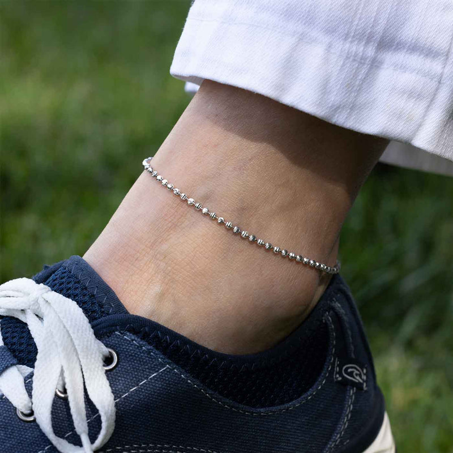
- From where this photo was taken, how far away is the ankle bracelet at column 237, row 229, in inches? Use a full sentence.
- The ankle bracelet at column 237, row 229 has a depth from the camera of 13.4 in.
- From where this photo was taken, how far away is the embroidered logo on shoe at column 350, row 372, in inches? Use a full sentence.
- The embroidered logo on shoe at column 350, row 372 has a depth from the camera of 15.2 in.
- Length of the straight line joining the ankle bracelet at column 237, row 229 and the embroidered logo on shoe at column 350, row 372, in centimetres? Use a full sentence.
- The segment joining the ankle bracelet at column 237, row 229 and the embroidered logo on shoe at column 350, row 372 has a length of 8.7 cm.
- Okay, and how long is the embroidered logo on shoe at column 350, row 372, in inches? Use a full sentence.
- The object referred to as the embroidered logo on shoe at column 350, row 372 is roughly 0.6 in long.
